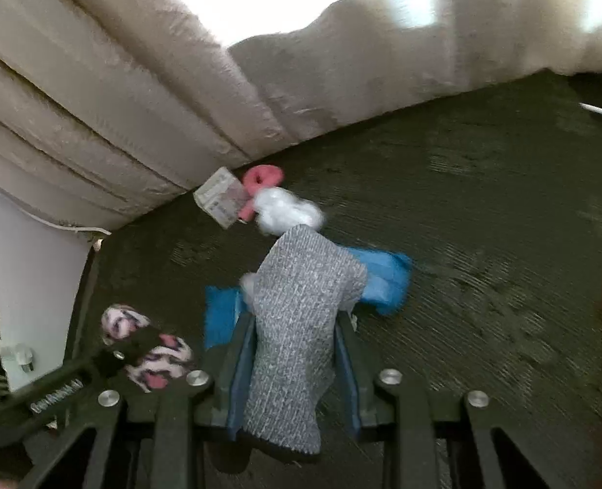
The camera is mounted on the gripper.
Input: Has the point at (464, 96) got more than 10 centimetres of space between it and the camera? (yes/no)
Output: yes
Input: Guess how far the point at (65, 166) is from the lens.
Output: Somewhere near 32.4 centimetres.
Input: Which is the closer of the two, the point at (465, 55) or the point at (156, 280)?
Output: The point at (465, 55) is the nearer one.
